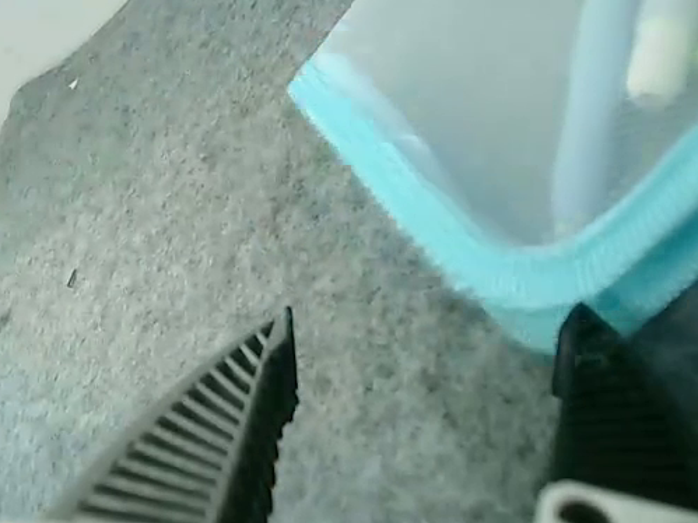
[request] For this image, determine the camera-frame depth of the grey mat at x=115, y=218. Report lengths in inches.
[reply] 11.7 in
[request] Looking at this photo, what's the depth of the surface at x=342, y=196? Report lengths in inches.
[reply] 7.8 in
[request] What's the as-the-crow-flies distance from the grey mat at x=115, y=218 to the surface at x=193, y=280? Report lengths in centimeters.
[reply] 8.5 cm
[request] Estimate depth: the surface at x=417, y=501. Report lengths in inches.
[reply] 5.7 in
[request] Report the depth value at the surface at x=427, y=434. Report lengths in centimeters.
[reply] 14.9 cm
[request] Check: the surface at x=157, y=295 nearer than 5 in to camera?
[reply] no
